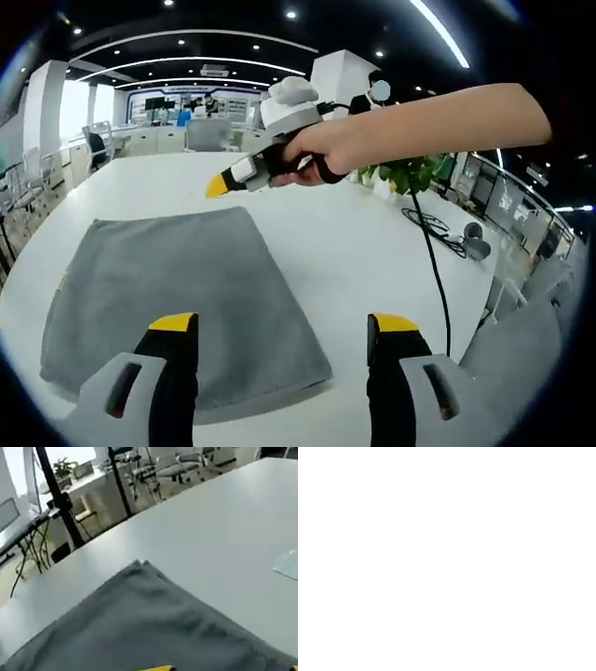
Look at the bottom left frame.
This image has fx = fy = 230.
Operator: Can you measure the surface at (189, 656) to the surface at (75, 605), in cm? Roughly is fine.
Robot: 24 centimetres
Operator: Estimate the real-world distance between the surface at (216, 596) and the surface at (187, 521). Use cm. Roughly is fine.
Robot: 25 centimetres
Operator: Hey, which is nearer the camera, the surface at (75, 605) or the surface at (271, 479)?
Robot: The surface at (75, 605)
